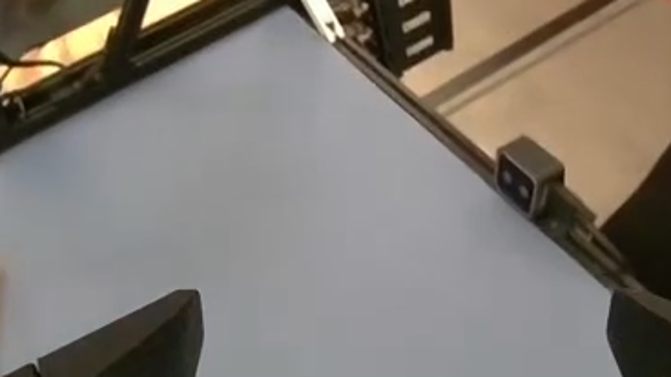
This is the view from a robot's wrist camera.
Looking through the camera, the spot at <660, 175> is about 66.4 centimeters away.
Looking through the camera, the spot at <524, 95> is about 160.9 centimeters away.
Looking through the camera, the spot at <175, 146> is about 59.9 centimeters away.
Looking through the camera, the spot at <542, 254> is about 43.5 centimeters away.
Looking through the camera, the spot at <560, 144> is about 146.9 centimeters away.
Looking through the camera, the spot at <81, 305> is about 49.5 centimeters away.
